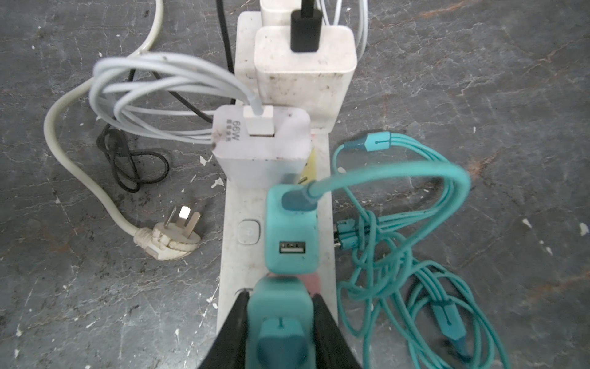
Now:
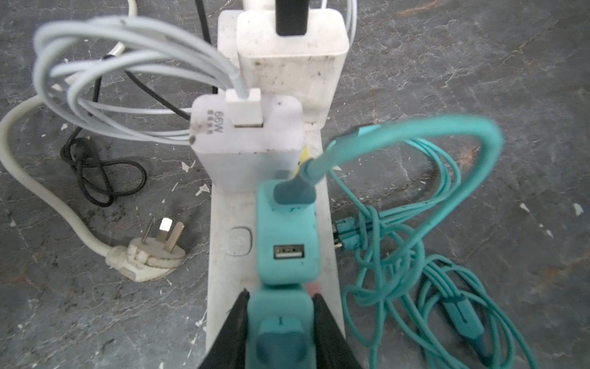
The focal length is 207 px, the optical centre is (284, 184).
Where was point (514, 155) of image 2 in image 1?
[524, 170]
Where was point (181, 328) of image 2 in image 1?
[194, 302]
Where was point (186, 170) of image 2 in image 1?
[204, 163]
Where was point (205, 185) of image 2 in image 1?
[219, 179]
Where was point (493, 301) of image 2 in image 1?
[480, 308]
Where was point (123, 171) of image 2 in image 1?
[148, 161]
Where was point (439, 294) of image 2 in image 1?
[429, 296]
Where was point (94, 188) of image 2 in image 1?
[124, 175]
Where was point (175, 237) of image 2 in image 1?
[192, 225]
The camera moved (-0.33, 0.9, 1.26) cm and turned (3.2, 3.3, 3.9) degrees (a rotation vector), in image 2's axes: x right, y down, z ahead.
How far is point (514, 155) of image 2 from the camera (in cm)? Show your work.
Match in image 1: (524, 170)
Lens distortion: small
With the camera's turn undone = (524, 170) rotated by (-3.2, -3.3, -3.9) degrees = (496, 167)
Shift in x = 496 - 514 = -18 px
Pixels from centre = 496 - 284 = 212 px
Depth = (focal length * move right - pixels from centre * move ahead) / shift = (207 * (-0.33) - 212 * 1.26) / (-18) = (-68.31 - 267.12) / (-18) = -335.43 / (-18) = 18.6 cm
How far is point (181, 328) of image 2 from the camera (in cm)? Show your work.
Match in image 1: (194, 302)
Lens distortion: small, but non-square pixels can throw off triangulation
Estimated depth ≈ 13.4 cm
